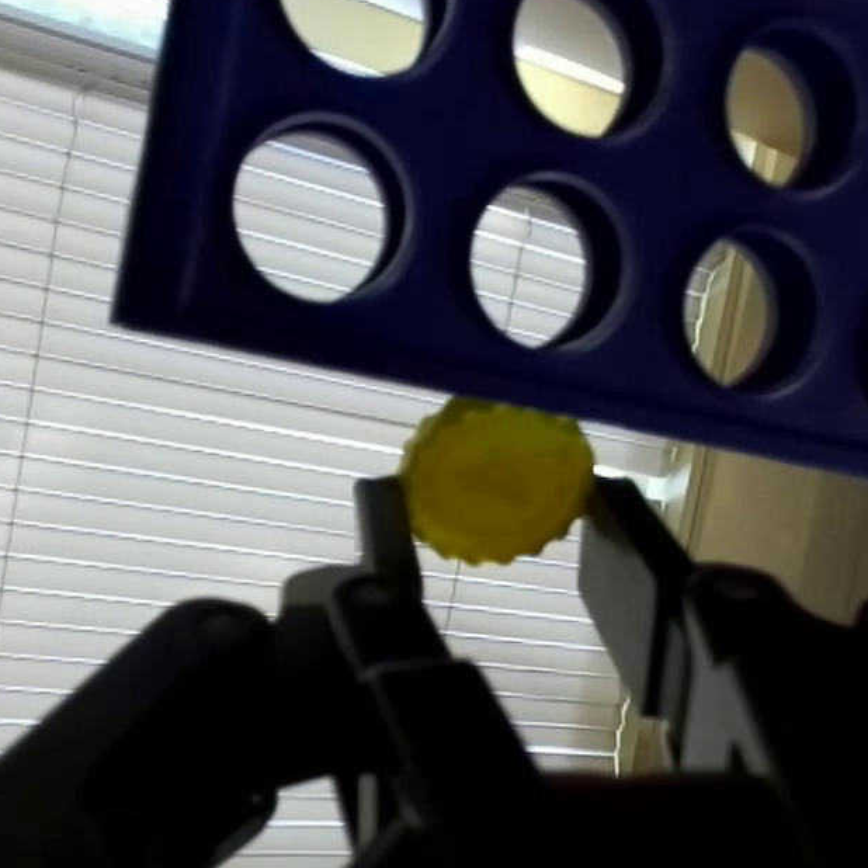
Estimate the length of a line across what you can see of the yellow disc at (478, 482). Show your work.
True size ≈ 3.0 cm
Edges: (399, 467), (584, 504)
Size in the image = √((584 − 399)² + (504 − 467)²) = 189 px
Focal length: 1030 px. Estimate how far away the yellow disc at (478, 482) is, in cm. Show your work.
Distance = focal length × true size / size in the image = 1030 × 3.0 / 189 = 16.3 cm
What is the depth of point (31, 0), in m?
0.635
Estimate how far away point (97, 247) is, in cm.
65.9
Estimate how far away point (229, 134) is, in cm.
14.0
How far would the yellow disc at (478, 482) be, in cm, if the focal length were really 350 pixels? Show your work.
Distance = focal length × true size / size in the image = 350 × 3.0 / 189 = 5.6 cm
